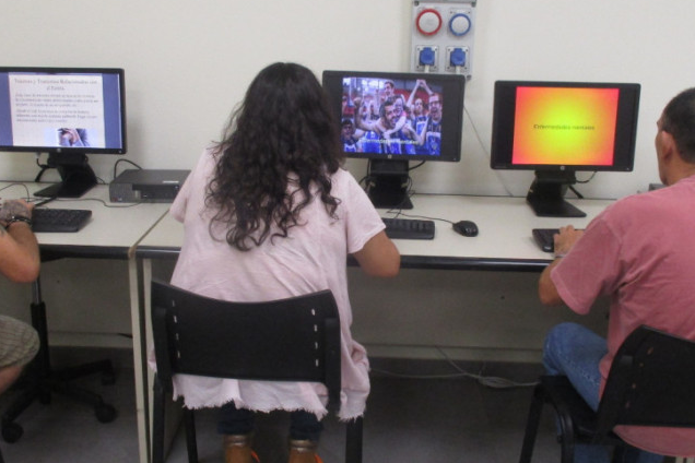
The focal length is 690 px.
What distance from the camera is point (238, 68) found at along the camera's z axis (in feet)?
7.94

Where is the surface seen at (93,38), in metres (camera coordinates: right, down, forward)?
(-0.90, -0.68, 2.41)

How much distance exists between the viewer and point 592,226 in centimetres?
145

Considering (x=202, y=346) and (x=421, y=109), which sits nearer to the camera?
(x=202, y=346)

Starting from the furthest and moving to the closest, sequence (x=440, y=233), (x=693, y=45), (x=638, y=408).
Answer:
(x=693, y=45), (x=440, y=233), (x=638, y=408)

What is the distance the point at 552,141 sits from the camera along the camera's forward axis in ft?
7.49

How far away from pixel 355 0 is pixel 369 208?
1.05 meters

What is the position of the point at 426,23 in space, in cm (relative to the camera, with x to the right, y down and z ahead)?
(26, -70, 232)

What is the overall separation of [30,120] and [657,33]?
2163mm

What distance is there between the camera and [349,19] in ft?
7.77

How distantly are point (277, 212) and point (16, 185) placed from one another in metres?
1.48

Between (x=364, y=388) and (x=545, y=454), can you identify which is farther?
(x=545, y=454)

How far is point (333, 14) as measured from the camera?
7.76 ft

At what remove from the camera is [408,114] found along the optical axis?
7.42 ft

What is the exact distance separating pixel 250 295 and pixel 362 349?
35 cm

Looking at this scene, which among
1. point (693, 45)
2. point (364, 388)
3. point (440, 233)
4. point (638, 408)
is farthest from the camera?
point (693, 45)

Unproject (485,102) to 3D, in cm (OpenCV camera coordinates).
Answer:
(49, -46, 245)

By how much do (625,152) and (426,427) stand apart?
44.2 inches

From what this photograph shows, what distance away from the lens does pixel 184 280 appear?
1.58 metres

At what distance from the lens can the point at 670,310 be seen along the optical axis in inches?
54.5

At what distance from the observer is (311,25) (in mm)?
2378

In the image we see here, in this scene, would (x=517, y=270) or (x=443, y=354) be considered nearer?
(x=517, y=270)

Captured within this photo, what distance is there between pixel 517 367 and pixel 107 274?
63.7 inches
